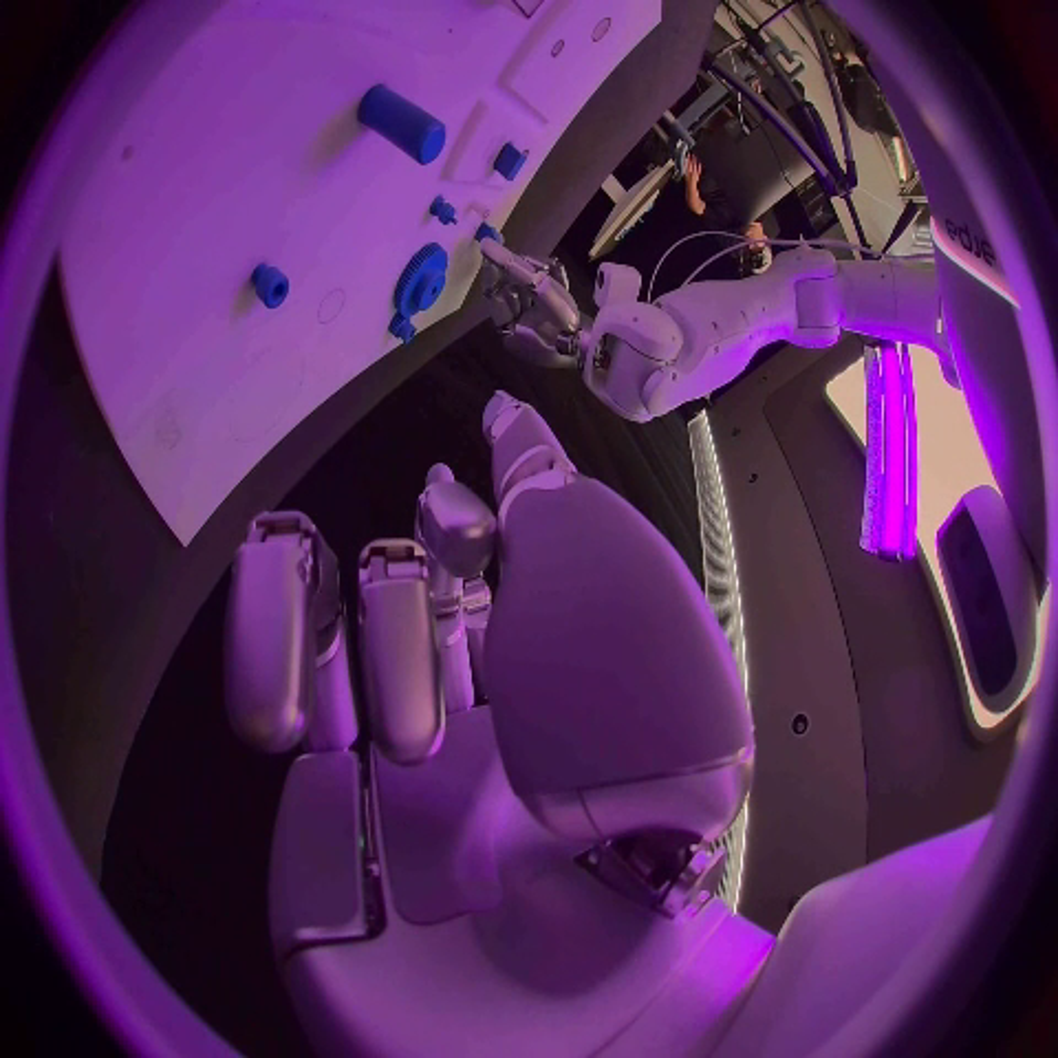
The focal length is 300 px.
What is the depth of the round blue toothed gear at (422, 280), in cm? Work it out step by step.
Real size: about 5.9 cm
Edges: (400, 314), (443, 250)
Size in pixels = sqrt((443 - 400)^2 + (314 - 250)^2) = 77 px
Distance = focal length * real size / size in pixels = 300 * 5.9 / 77 = 23.0 cm
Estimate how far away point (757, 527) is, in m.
1.449
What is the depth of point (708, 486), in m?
1.958
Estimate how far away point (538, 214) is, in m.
0.353
